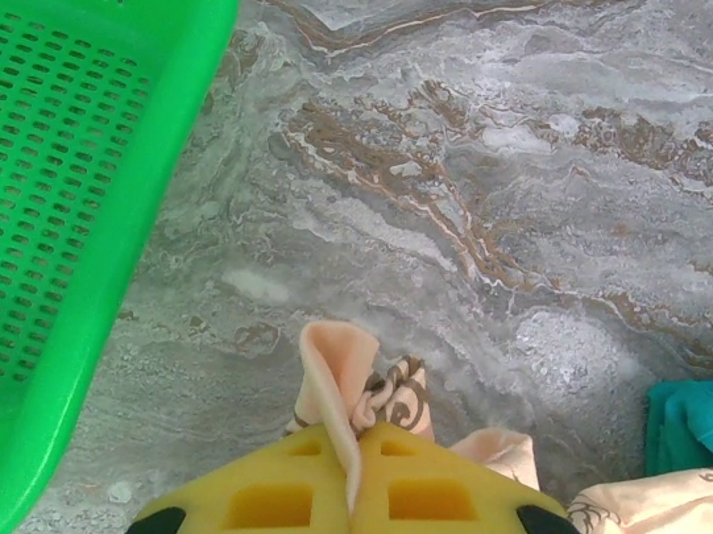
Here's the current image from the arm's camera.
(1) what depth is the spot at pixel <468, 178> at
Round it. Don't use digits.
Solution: Twenty-seven centimetres.
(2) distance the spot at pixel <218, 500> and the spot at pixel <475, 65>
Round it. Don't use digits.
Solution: Twenty-seven centimetres.
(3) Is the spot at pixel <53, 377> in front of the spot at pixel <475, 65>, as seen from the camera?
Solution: Yes.
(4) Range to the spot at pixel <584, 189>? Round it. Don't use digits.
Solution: Twenty-eight centimetres.
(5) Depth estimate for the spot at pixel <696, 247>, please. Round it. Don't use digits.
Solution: Twenty-nine centimetres.
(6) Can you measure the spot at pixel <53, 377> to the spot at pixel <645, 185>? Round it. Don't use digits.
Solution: Thirty centimetres.
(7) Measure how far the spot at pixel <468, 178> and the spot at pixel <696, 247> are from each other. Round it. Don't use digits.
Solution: Fourteen centimetres.
